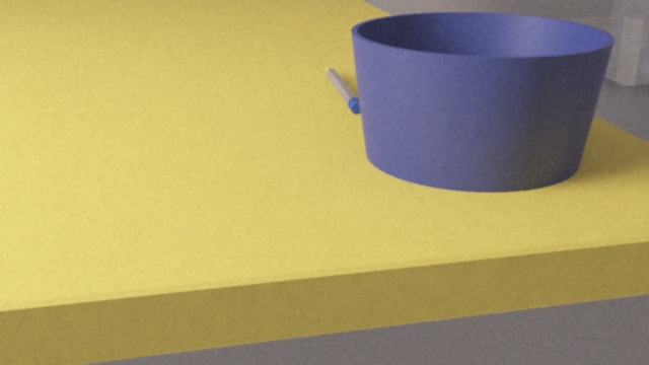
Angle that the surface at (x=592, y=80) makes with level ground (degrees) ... 82
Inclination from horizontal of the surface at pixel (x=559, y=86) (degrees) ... 83
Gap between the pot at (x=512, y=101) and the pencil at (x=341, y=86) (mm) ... 41
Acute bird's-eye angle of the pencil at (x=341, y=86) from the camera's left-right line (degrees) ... 81
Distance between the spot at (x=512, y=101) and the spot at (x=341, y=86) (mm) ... 214
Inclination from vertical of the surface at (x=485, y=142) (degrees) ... 8
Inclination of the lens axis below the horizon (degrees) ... 21
